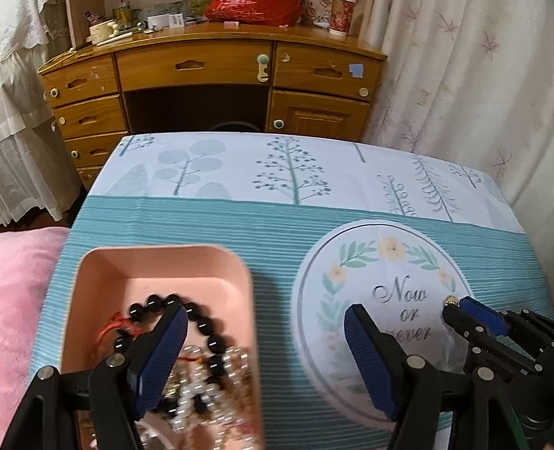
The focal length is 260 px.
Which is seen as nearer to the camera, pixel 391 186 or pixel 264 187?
pixel 264 187

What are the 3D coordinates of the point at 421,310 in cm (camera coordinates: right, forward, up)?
(13.5, 20.8, -7.7)

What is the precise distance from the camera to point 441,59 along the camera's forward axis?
0.431 m

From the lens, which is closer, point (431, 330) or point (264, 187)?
point (431, 330)

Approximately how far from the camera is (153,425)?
0.348 feet

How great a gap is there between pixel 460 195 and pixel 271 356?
35.5 cm

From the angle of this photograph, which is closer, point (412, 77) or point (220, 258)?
point (220, 258)

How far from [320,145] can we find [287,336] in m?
0.256

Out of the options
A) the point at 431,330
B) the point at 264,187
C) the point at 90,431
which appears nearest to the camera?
the point at 90,431

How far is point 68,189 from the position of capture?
928 mm

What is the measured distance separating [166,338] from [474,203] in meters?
0.432

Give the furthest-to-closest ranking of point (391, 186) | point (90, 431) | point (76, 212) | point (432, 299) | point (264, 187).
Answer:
point (76, 212), point (391, 186), point (264, 187), point (432, 299), point (90, 431)

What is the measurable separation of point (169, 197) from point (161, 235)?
5.0cm

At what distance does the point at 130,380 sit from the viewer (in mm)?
62

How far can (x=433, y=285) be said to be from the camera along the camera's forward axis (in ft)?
0.743

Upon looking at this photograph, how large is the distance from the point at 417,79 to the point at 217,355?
2.461 ft

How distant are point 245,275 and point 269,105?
751mm

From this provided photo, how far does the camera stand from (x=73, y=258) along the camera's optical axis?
0.201 metres

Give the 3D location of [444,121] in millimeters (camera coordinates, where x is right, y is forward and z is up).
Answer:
(380, 474, 238)

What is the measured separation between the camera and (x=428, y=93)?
529mm

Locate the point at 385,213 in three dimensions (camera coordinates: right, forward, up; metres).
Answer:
(0.122, 0.279, 0.014)

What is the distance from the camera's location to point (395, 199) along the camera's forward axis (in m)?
0.296

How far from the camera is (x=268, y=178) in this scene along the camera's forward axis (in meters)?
0.291
